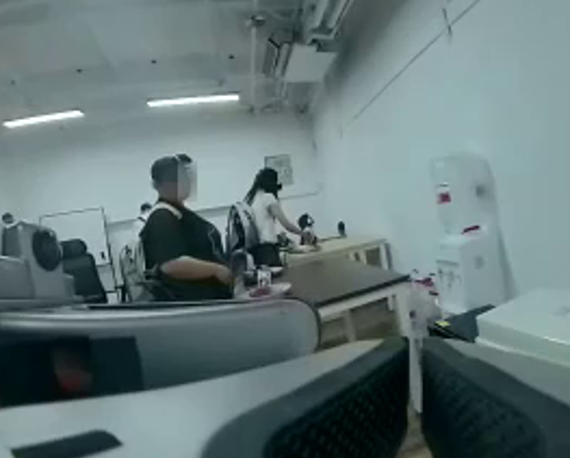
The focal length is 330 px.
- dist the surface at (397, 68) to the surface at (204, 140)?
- 3.93m
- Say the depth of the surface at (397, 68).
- 2.34m
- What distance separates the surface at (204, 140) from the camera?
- 5.57m
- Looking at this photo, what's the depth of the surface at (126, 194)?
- 5.48m
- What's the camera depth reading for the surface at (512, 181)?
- 1.36m
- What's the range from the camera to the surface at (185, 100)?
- 4.22m
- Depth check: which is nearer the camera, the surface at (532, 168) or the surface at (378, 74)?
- the surface at (532, 168)
